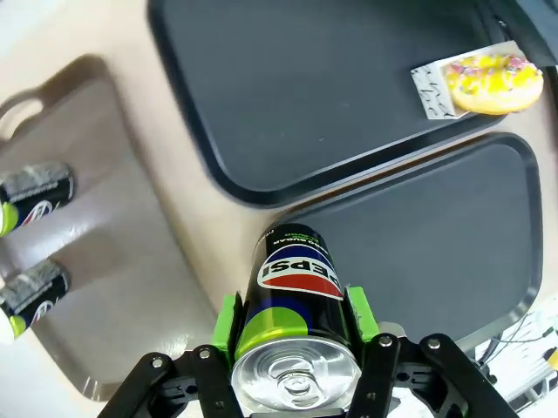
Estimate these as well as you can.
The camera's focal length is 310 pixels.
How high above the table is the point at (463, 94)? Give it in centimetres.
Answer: 6.3
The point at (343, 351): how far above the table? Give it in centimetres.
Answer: 21.2
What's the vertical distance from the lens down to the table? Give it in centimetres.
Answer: 29.1
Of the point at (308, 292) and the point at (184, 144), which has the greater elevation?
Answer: point at (308, 292)
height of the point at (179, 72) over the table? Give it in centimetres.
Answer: 0.0
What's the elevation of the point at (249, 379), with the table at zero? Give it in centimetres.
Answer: 21.2
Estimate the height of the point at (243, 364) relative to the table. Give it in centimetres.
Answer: 21.3
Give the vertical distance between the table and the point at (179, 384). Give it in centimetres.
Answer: 21.9
